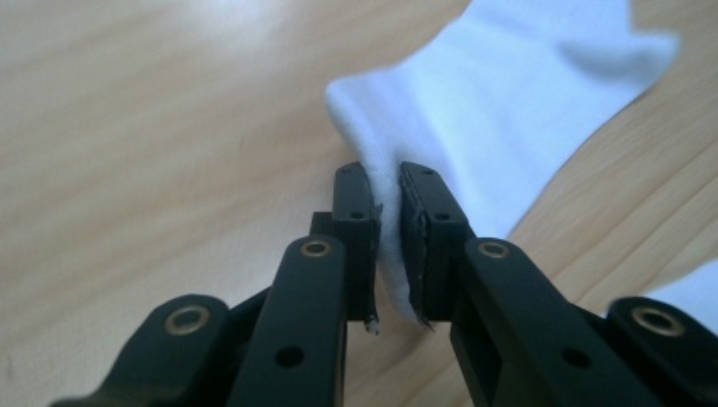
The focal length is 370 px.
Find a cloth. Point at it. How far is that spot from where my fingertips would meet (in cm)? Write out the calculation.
Where the fingertips would meet: pixel (392, 210), depth ≈ 11.2 cm
Cloth: pixel (486, 107), depth ≈ 15.8 cm
Ahead = object depth - fingertip depth = 15.8 - 11.2 = 4.6 cm
Right of the fingertips ≈ 4.5 cm
Down from the fingertips ≈ -4.3 cm
Total distance = √(ahead² + right² + down²) = √(4.6² + 4.5² + (-4.3)²) = 7.7 cm
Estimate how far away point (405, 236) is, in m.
0.10
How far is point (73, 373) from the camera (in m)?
0.12
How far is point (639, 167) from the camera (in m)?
0.15
